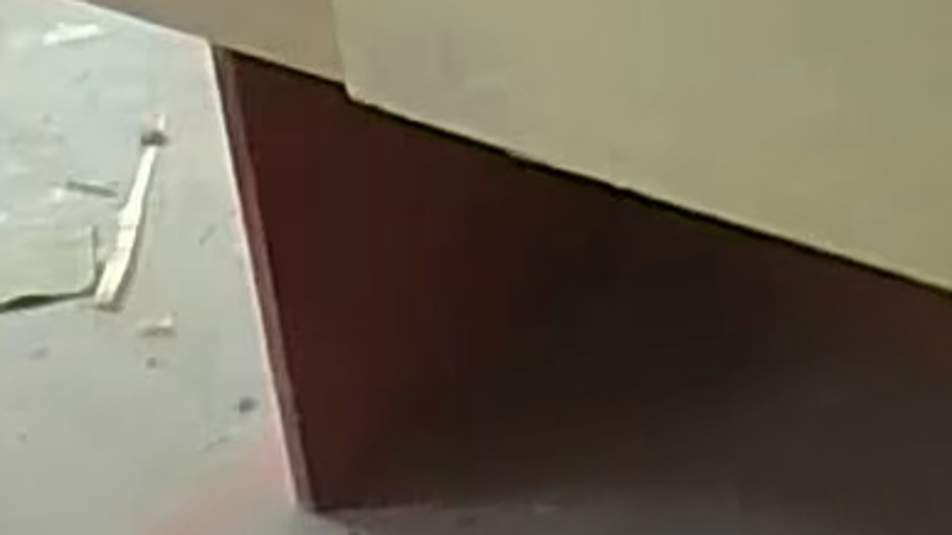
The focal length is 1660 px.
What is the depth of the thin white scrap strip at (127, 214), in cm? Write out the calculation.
Edges: (162, 119), (105, 308)
Physical span ≈ 17.9 cm
Apparent span = √((162 - 105)² + (308 - 119)²) = 197 px
Distance = focal length × physical span / apparent span = 1660 × 17.9 / 197 = 150.8 cm
